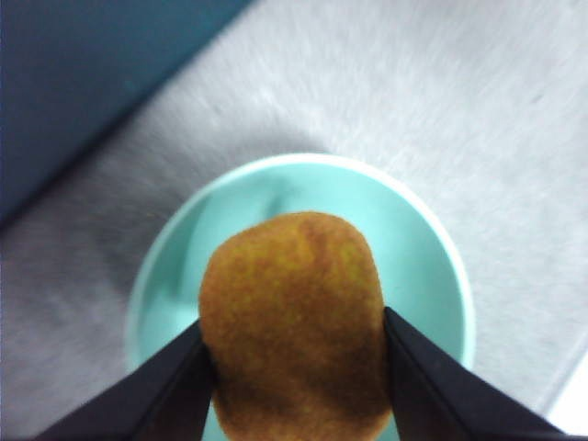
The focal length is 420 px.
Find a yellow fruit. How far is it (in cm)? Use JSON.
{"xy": [292, 305], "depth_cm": 10.0}
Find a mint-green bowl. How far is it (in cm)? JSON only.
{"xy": [424, 279], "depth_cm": 17.2}
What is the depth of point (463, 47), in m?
0.235
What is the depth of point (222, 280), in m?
0.103
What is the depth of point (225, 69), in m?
0.208
